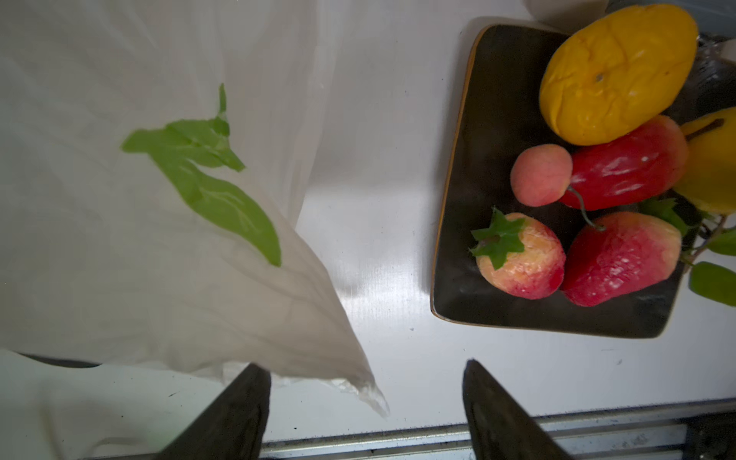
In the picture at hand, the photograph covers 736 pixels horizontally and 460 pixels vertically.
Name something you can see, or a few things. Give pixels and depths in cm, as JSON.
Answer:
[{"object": "tray", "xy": [458, 239], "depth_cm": 19.6}]

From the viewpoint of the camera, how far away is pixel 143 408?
0.781ft

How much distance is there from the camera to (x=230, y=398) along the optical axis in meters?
0.074

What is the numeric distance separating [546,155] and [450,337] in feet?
0.517

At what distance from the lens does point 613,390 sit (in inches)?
9.77

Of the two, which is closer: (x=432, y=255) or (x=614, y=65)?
(x=614, y=65)

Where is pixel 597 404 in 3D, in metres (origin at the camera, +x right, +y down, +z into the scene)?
(0.226, 0.160, 0.251)

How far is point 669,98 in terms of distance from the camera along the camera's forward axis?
13.4 centimetres

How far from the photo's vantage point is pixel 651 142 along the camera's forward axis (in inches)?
6.09

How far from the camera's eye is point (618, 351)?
24.0 centimetres

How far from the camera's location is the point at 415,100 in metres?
0.194

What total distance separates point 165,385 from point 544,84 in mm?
378

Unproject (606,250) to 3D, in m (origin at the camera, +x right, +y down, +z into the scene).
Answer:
(0.162, 0.013, 0.173)

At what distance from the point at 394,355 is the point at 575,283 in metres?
0.154

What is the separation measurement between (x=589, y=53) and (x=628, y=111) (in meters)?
0.037

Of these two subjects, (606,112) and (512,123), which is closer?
(606,112)

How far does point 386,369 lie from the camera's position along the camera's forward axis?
0.780 feet

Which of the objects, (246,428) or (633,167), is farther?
(633,167)
